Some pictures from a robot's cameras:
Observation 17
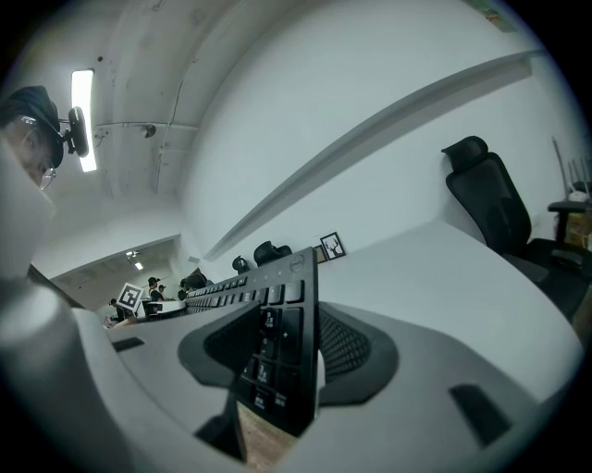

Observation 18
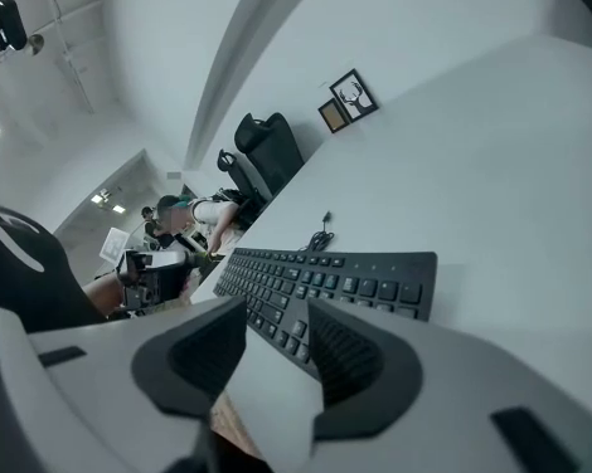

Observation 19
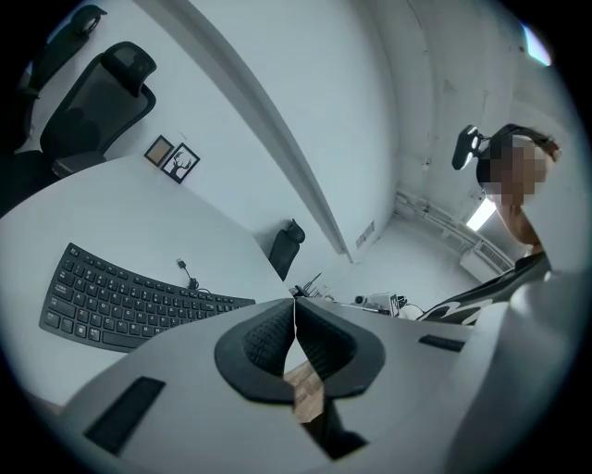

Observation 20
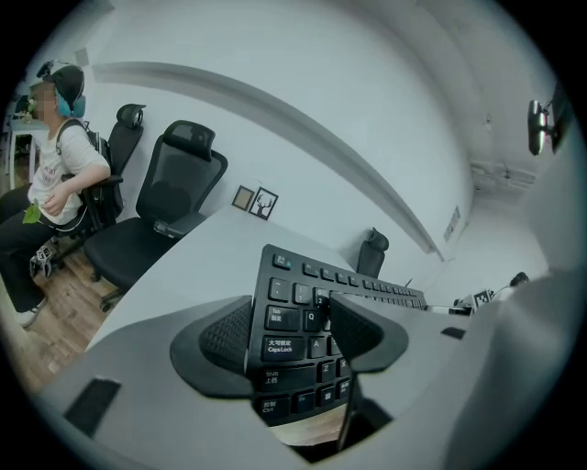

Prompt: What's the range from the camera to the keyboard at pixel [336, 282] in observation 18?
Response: 0.19 m

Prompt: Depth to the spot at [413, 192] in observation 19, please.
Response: 1.97 m

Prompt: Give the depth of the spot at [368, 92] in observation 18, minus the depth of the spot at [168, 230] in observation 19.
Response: 0.30 m

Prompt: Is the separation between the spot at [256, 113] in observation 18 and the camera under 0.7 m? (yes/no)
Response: no

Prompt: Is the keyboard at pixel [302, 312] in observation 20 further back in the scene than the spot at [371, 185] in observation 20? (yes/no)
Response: no

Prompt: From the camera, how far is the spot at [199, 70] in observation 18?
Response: 0.81 m

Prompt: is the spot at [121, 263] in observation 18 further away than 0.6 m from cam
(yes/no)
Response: no

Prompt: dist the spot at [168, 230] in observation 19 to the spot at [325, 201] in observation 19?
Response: 1.24 m

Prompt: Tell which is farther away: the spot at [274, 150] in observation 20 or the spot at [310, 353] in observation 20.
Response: the spot at [274, 150] in observation 20

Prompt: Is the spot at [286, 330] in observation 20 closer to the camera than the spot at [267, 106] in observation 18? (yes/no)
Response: yes

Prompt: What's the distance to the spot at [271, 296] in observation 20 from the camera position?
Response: 0.09 m

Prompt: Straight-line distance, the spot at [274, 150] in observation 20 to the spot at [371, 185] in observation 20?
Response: 0.60 m

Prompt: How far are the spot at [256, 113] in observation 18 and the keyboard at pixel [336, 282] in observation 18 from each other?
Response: 1.26 m

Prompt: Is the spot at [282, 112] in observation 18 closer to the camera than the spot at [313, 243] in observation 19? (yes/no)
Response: yes

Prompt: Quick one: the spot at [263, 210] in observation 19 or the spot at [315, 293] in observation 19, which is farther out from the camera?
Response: the spot at [315, 293] in observation 19

